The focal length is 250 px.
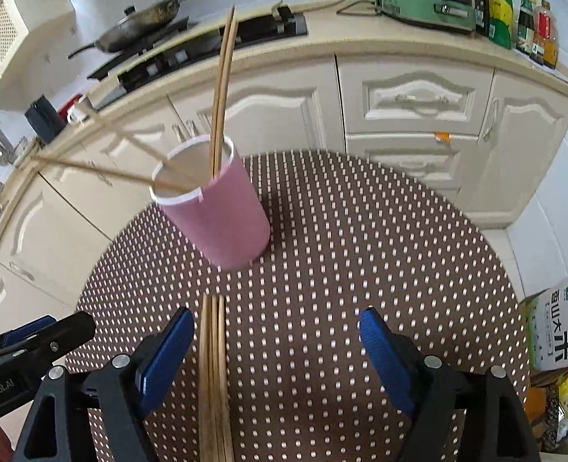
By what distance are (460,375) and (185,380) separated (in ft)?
0.726

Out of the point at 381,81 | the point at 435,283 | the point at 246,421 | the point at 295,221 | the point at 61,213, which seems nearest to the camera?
the point at 246,421

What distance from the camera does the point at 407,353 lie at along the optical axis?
0.075 meters

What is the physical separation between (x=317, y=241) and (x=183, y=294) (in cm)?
15.0

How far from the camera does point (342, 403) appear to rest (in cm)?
15.9

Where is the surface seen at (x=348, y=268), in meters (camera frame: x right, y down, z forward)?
(0.059, 0.034, 0.224)

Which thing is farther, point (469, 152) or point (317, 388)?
point (469, 152)

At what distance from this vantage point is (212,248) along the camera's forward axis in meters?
0.221

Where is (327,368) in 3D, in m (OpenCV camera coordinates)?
(0.036, 0.109, 0.179)

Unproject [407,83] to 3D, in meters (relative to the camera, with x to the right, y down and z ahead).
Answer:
(0.275, -0.330, 0.445)

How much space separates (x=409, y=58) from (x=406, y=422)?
0.596 meters

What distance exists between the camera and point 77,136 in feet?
1.837

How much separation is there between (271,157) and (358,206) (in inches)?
5.75

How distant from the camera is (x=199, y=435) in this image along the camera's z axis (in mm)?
155

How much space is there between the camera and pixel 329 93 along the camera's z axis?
50.0 cm

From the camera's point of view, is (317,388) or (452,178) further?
(452,178)

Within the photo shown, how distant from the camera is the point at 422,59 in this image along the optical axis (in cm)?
38.4

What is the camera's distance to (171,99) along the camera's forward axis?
51.4 centimetres

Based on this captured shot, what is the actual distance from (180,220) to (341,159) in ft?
0.695

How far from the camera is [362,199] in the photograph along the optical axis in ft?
0.870

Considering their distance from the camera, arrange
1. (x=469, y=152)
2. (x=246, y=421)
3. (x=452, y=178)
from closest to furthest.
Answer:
1. (x=246, y=421)
2. (x=469, y=152)
3. (x=452, y=178)

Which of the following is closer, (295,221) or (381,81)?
(295,221)

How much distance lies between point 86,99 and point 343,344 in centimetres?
99.6
